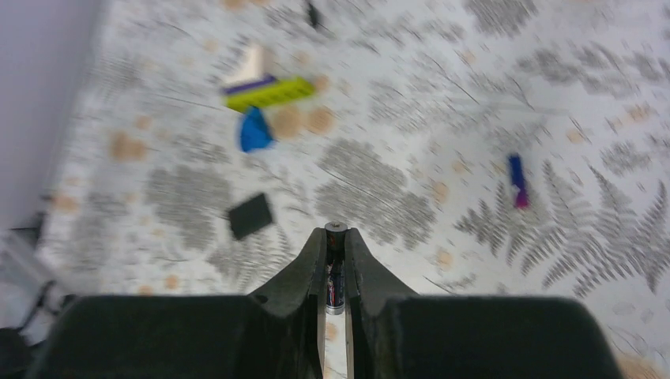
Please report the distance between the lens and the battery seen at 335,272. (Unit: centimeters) 12.5
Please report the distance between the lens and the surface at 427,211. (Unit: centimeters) 30.5
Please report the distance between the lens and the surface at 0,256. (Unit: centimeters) 59.8
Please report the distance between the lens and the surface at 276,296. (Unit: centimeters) 7.6
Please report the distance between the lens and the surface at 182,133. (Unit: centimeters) 43.4
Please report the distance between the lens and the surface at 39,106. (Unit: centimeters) 56.4
